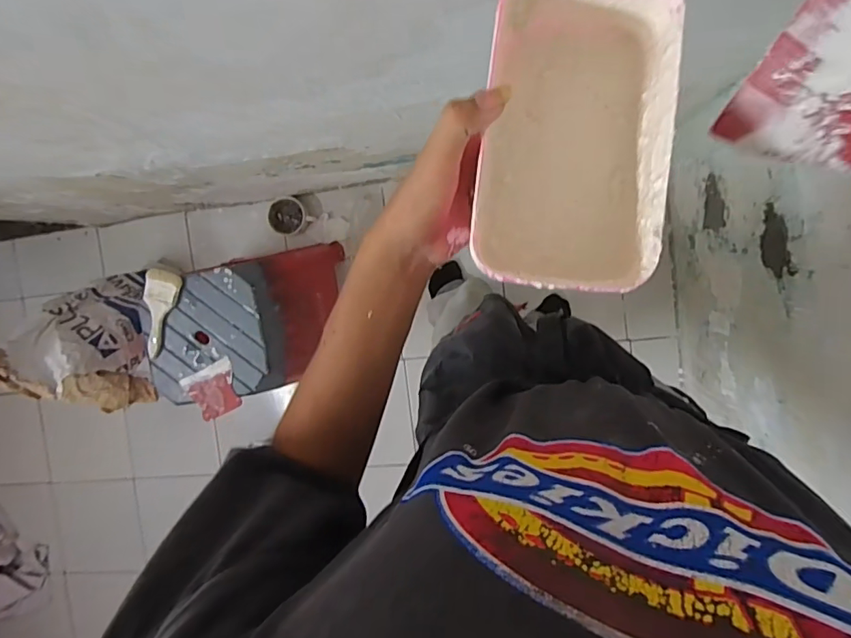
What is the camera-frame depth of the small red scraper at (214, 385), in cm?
106.2
